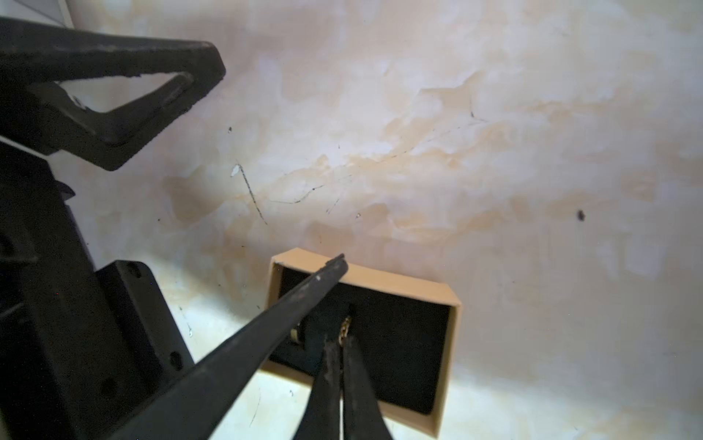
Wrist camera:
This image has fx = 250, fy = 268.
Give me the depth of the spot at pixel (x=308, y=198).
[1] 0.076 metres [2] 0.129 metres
2

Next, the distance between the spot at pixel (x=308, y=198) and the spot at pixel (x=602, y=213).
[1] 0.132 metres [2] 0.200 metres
1

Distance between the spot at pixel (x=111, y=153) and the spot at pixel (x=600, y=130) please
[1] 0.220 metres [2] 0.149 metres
1

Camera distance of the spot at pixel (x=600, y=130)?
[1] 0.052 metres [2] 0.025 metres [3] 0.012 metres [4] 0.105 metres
4

